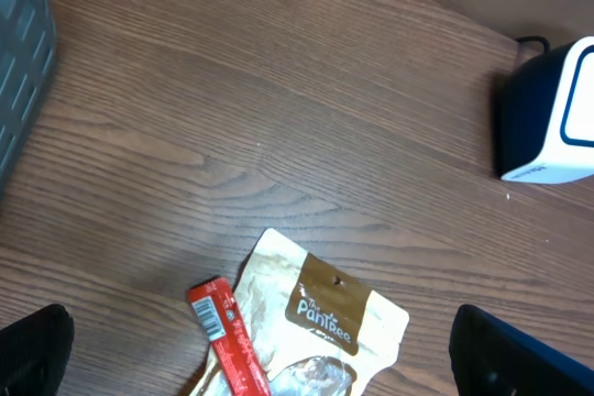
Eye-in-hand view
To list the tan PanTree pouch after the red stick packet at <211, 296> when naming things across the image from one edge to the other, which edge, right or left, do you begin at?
left

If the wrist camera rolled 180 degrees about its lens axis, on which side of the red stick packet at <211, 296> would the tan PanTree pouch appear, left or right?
left

